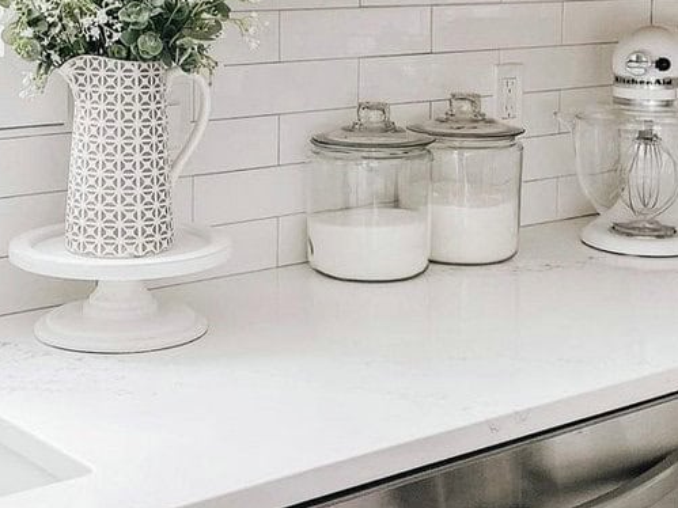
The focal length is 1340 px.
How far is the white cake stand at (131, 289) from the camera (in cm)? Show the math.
Opposite edges: (7, 253), (229, 257)
Actual size ≈ 25.5 cm
Size in the image = √((229 - 7)² + (257 - 253)²) = 222 px
Distance from the camera = focal length · actual size / size in the image = 1340 · 25.5 / 222 = 153.9 cm
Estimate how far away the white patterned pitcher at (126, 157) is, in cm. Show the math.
Opposite edges: (135, 61), (135, 259)
Actual size ≈ 22.4 cm
Size in the image = 259 - 61 = 198 px
Distance from the camera = focal length · actual size / size in the image = 1340 · 22.4 / 198 = 151.6 cm
